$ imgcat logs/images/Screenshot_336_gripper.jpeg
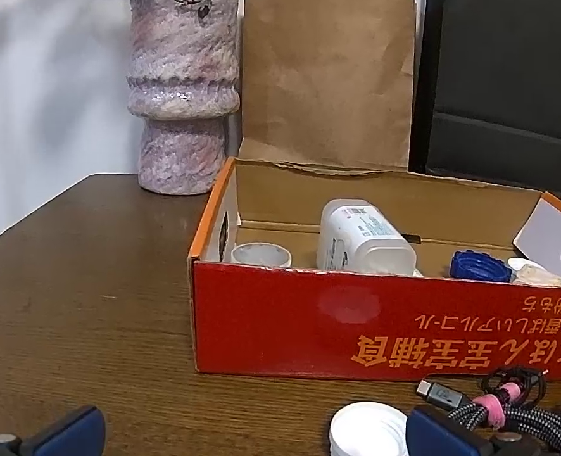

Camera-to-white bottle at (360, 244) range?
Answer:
Approx. 285mm.
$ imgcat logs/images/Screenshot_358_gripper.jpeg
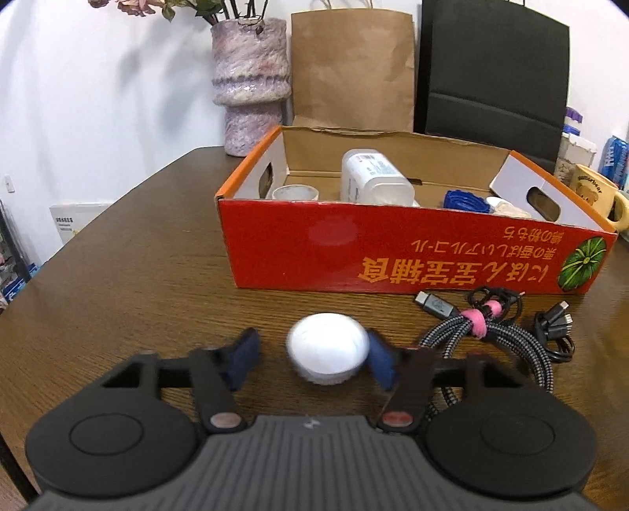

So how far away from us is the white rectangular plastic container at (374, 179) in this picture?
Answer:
Approx. 207mm.
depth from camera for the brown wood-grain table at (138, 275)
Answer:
Approx. 217mm.
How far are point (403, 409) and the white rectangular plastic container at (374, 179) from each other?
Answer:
Approx. 174mm.
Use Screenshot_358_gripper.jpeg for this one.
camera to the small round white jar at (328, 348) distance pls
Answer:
Approx. 133mm.
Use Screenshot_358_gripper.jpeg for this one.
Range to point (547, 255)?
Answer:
Approx. 167mm.
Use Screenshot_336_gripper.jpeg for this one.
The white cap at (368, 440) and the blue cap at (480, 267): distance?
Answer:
Approx. 225mm.
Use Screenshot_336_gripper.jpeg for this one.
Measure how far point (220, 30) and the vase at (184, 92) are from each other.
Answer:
Approx. 81mm.
